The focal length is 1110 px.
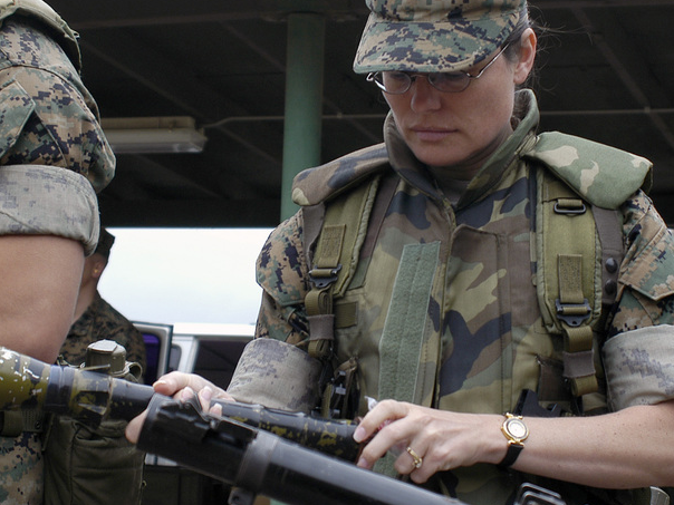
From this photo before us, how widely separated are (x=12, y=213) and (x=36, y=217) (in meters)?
0.04

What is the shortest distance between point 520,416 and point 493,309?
20 cm

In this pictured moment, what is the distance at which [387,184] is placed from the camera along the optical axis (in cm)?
201

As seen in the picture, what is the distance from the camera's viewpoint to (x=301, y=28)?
6710 mm

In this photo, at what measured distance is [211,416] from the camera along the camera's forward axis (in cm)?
132

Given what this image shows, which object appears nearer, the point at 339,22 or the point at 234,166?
the point at 339,22

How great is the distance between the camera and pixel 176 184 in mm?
11583

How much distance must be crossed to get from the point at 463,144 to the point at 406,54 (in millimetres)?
191

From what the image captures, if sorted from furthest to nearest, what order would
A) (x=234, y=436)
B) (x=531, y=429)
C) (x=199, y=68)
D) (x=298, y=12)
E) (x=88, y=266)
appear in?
(x=199, y=68)
(x=298, y=12)
(x=88, y=266)
(x=531, y=429)
(x=234, y=436)

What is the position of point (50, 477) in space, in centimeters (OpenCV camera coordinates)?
(-54, 42, 207)

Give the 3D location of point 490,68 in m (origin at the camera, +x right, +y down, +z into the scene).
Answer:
(0.25, -0.31, 1.83)

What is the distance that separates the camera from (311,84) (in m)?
6.73

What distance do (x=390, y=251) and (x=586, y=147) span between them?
0.38 metres

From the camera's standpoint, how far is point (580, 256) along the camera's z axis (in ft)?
5.78

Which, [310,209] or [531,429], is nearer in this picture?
[531,429]

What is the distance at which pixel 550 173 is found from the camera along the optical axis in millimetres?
1887

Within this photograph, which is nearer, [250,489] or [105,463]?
[250,489]

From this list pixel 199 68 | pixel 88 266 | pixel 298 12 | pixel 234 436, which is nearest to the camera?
pixel 234 436

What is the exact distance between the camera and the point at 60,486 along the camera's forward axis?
6.74 feet

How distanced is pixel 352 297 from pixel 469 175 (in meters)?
0.30

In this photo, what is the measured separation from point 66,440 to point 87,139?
567 millimetres

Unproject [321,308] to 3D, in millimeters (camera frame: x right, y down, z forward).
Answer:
(-26, 94, 1876)

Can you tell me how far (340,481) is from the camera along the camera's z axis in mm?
1286
